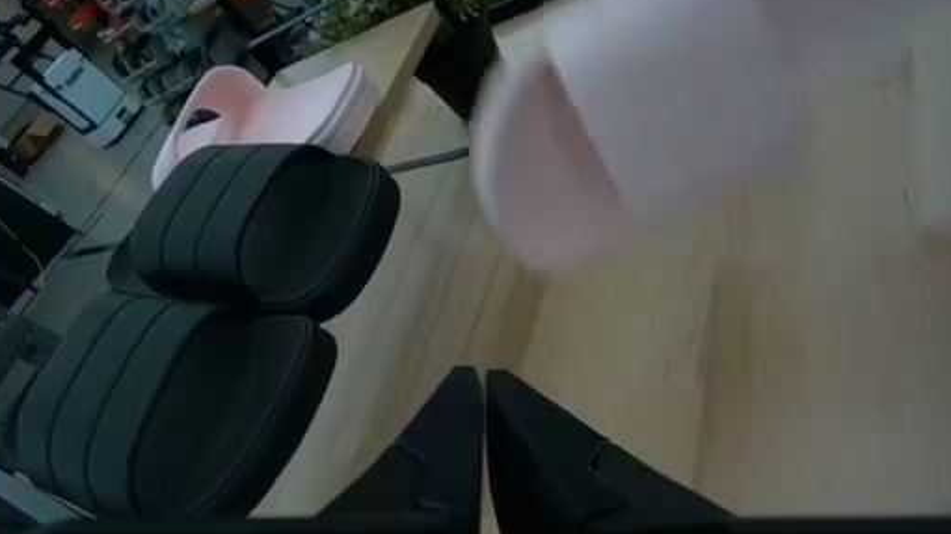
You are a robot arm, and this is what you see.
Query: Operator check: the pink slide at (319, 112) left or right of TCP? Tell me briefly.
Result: I'd say left.
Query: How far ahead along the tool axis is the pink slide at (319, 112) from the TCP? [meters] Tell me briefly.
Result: Looks like 0.280 meters.
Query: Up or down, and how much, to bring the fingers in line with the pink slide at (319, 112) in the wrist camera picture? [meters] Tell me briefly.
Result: Just 0.037 meters up.
